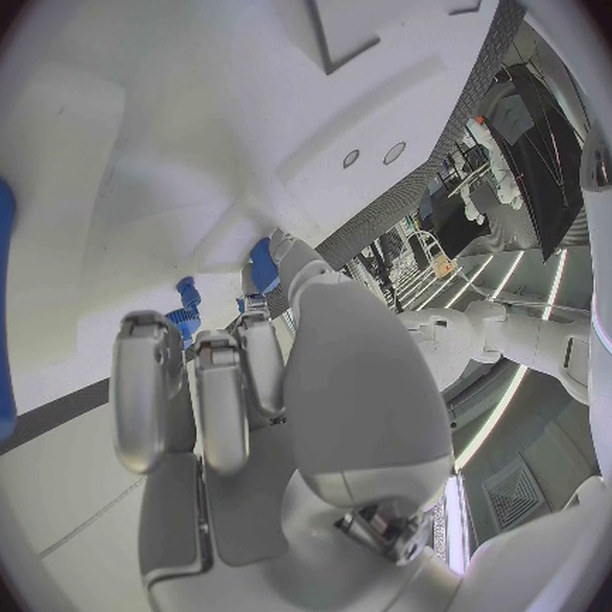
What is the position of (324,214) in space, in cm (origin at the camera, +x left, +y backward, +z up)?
(-1.7, -16.8, 6.8)

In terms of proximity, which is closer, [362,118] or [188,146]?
[188,146]

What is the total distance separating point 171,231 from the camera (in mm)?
75

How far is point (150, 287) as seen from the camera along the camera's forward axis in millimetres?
94

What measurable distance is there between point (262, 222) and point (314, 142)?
5.5cm

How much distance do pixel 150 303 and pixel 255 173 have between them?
0.10 m

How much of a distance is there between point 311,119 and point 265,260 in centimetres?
8.1

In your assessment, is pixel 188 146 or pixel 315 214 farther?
pixel 315 214

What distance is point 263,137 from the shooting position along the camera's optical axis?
6.7cm

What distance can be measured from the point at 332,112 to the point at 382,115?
0.04 m

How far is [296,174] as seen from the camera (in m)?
0.10

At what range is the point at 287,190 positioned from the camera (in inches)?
4.24

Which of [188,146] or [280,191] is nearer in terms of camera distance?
[188,146]

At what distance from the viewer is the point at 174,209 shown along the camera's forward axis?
6.7 cm

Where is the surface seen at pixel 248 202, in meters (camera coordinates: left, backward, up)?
(0.031, -0.096, 0.045)

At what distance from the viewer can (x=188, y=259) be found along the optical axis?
102mm

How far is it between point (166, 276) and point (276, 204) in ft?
0.26

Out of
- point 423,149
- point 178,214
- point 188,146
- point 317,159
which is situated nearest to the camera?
point 188,146

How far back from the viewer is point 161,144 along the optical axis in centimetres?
4.2

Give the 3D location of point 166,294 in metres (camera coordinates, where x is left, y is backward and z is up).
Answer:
(0.099, -0.114, 0.007)

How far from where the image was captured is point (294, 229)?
15.7 centimetres

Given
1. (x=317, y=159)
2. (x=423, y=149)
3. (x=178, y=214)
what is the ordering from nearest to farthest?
(x=178, y=214)
(x=317, y=159)
(x=423, y=149)
